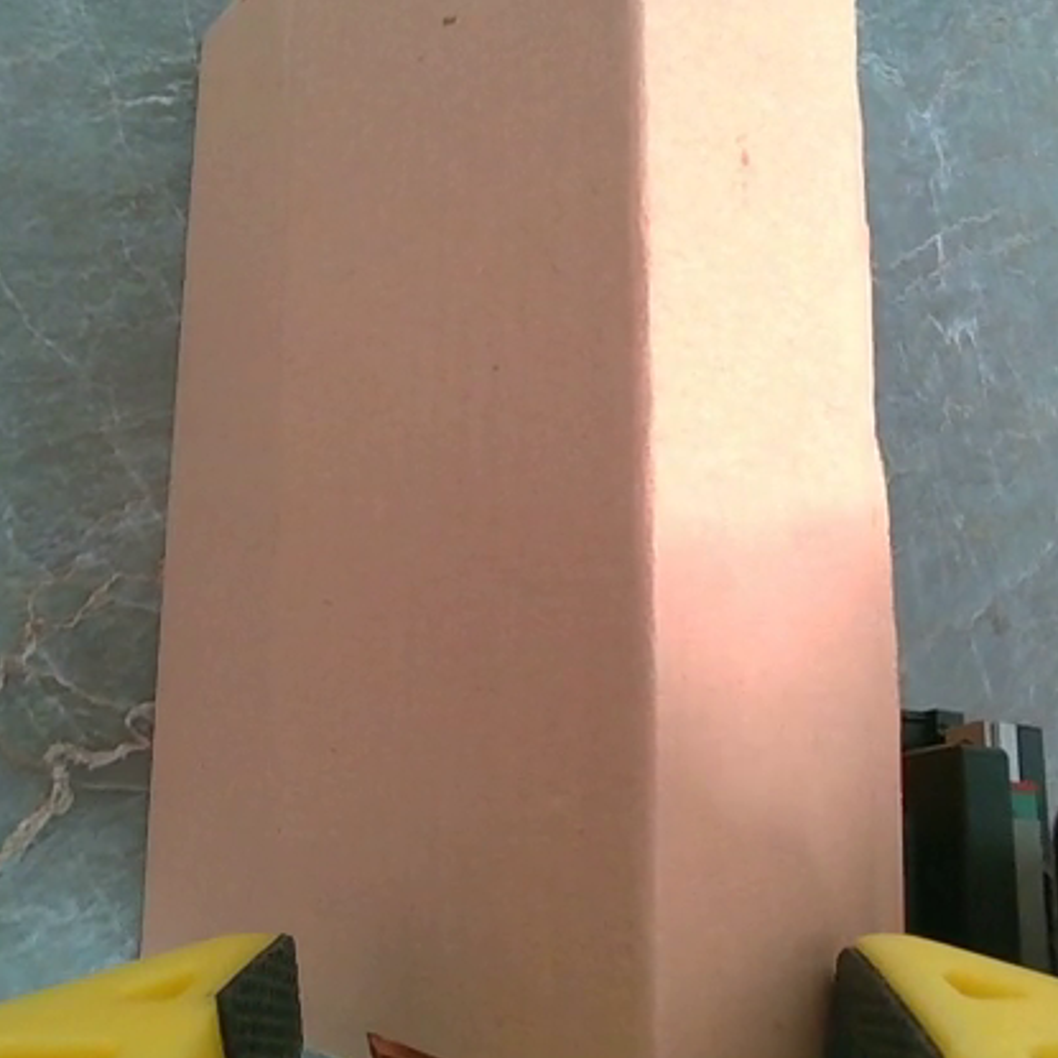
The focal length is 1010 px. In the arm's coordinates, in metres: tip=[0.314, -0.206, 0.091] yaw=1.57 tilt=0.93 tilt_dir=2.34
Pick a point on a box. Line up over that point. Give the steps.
Box: pixel (526, 707)
Spot straight below the gripper: (563, 980)
Offset right in the picture: about -0.009 m
Offset up in the picture: about 0.025 m
Picture right, in the arm's axes = (cos(yaw), sin(yaw)) = (cos(1.57), sin(1.57)) = (0.001, 1.000)
Picture up, in the arm's axes = (-sin(yaw), cos(yaw)) = (-1.000, 0.001)
Move = offset right * picture right + offset up * picture up = -0.009 * (0.001, 1.000) + 0.025 * (-1.000, 0.001) = (-0.025, -0.009) m
Target = tip + move = (0.314, -0.206) + (-0.025, -0.009) = (0.289, -0.215) m
Length of the move = sqrt((-0.025)^2 + (-0.009)^2) = 0.027 m
Lined up to begin with (within 0.02 m)? 0.027 >= 0.02, so no
